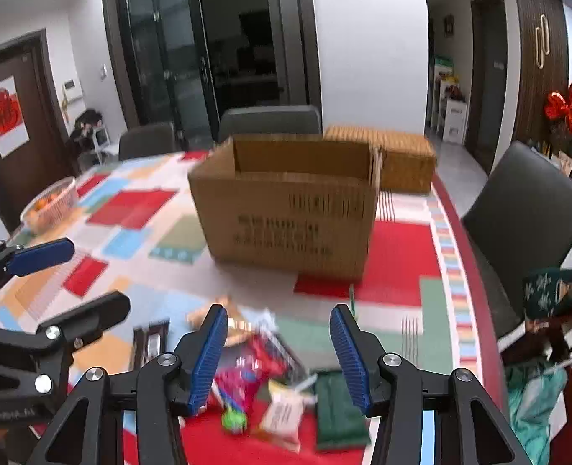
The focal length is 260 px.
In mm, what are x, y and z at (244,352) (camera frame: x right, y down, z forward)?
(-44, 127, 251)

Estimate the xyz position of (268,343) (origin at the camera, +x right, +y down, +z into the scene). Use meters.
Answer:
(-0.019, 0.120, 0.260)

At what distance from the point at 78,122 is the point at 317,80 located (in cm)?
203.3

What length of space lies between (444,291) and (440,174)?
2.351m

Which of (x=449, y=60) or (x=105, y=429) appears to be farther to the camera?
(x=449, y=60)

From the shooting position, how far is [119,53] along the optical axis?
4.411 ft

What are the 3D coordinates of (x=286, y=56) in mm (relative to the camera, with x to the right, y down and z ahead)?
(8, -1130, 1375)

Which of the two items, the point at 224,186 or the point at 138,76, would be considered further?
the point at 138,76

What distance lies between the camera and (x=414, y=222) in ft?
1.411

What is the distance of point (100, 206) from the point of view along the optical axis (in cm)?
61.6

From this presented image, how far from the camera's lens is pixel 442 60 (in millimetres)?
2635

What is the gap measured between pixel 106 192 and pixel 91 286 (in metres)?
0.465

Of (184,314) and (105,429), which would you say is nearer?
(105,429)

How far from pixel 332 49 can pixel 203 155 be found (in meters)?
0.937

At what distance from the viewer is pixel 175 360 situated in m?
0.074

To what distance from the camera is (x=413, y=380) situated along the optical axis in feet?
0.210

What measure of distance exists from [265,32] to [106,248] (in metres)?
1.625

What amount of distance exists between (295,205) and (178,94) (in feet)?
5.974

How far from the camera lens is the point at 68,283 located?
37.4cm

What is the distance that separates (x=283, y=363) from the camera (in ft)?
0.783

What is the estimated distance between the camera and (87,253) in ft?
1.462

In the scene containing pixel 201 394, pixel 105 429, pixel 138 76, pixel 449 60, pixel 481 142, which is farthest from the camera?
pixel 449 60

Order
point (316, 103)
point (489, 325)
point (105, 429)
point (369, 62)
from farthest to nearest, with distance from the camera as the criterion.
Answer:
1. point (316, 103)
2. point (369, 62)
3. point (489, 325)
4. point (105, 429)
